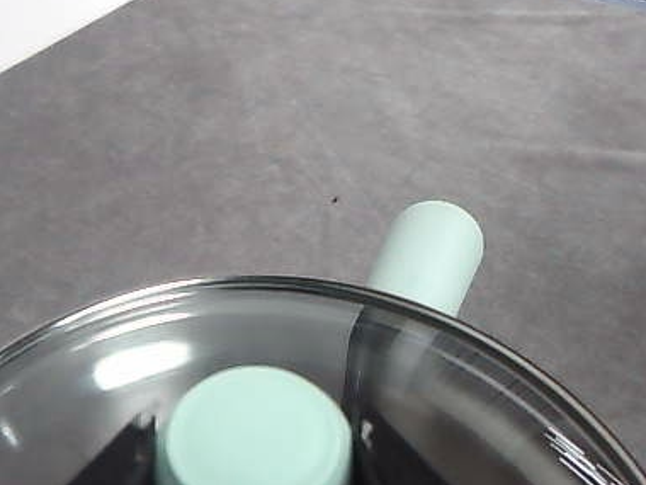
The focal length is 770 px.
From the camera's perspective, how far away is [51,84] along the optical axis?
0.552 m

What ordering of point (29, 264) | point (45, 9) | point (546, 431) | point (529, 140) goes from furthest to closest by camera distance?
point (45, 9) → point (529, 140) → point (29, 264) → point (546, 431)

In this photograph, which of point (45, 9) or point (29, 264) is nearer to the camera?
point (29, 264)

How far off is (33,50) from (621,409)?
0.478 metres

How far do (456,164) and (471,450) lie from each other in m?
0.356

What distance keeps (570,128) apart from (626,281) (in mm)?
151

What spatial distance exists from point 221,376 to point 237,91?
18.31 inches

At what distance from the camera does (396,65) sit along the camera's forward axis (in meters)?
0.600

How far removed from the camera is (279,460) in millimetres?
104

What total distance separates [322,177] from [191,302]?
12.40 inches

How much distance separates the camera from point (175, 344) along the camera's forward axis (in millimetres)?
172

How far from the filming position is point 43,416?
15.9cm

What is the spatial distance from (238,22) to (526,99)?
242mm

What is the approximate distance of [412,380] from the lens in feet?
0.558

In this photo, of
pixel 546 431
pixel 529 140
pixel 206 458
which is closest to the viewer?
pixel 206 458

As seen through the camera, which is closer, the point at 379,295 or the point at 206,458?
the point at 206,458

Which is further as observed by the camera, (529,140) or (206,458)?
(529,140)

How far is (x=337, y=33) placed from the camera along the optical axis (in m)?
0.637

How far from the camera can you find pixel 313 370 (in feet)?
0.574

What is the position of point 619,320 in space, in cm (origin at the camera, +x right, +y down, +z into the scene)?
(14.7, 3.9, 40.1)

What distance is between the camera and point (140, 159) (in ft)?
1.597

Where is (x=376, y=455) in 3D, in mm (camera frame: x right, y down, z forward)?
(7, 28, 102)

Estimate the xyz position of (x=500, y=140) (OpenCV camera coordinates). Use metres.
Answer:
(0.117, -0.067, 0.524)
